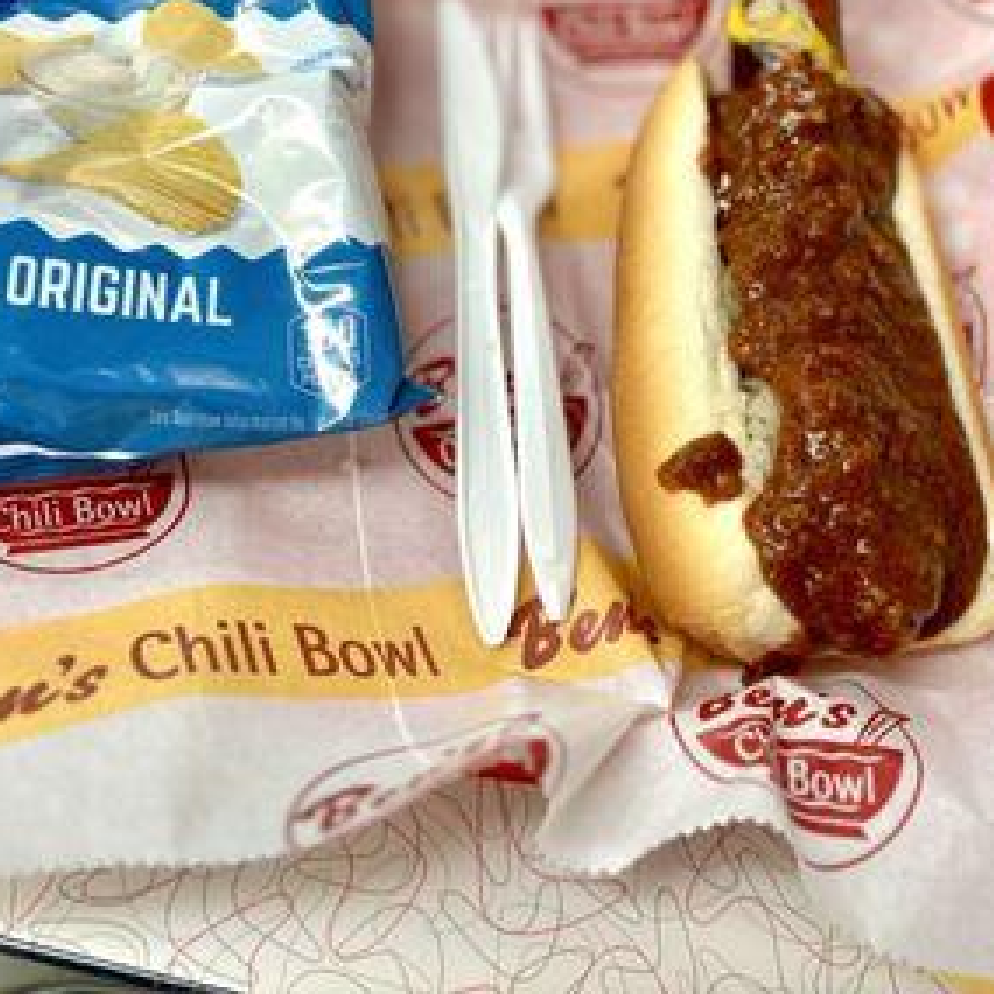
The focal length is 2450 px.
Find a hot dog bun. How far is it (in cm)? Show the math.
Pixel: (712, 397)
Edges: (649, 117), (803, 649)
Size in pixels = sqrt((803 - 649)^2 + (649 - 117)^2) = 554 px
Physical size: about 14.0 cm
Depth = focal length * physical size / size in pixels = 2450 * 14.0 / 554 = 61.9 cm
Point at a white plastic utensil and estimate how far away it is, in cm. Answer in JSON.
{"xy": [477, 316], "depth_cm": 64.2}
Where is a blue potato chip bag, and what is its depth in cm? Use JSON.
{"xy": [120, 155], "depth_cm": 60.0}
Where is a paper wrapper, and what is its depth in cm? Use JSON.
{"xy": [355, 561], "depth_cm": 60.4}
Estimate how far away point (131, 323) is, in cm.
58.0
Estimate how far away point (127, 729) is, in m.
0.546
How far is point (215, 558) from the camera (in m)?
0.589
